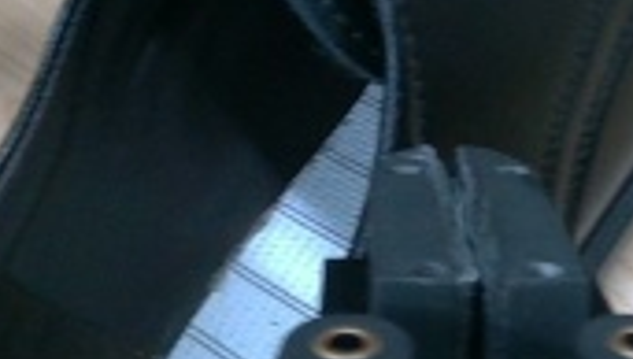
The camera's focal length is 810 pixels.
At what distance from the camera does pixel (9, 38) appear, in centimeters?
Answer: That's 29.2 cm.
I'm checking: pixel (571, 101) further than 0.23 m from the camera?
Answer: No
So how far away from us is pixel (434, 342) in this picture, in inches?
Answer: Around 3.1 in.
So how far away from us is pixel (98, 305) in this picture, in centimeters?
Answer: Approximately 18.3 cm.
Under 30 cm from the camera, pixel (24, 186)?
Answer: Yes
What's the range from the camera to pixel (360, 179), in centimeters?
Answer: It's about 19.9 cm away.
